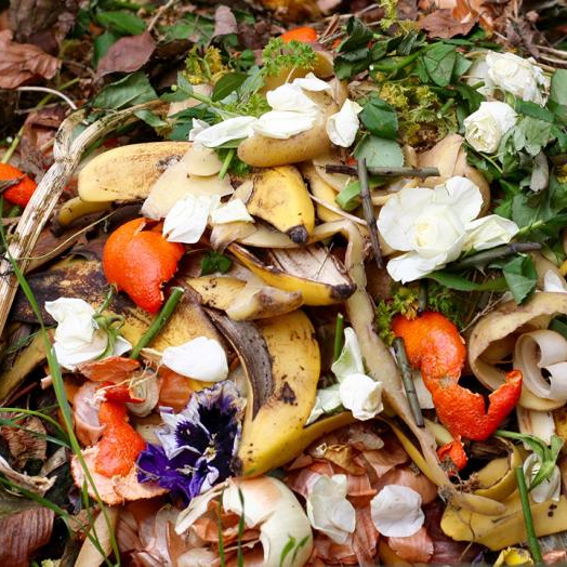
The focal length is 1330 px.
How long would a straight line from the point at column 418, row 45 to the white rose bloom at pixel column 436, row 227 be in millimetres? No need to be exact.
~149 millimeters

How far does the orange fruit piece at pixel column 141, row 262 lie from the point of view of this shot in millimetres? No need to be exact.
Depth: 786 millimeters.

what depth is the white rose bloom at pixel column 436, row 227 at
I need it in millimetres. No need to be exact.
Maybe 777 millimeters.

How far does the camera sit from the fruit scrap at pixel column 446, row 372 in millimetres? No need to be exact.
782 millimeters, roughly.

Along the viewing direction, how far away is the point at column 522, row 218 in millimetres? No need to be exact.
Estimated at 815 millimeters.

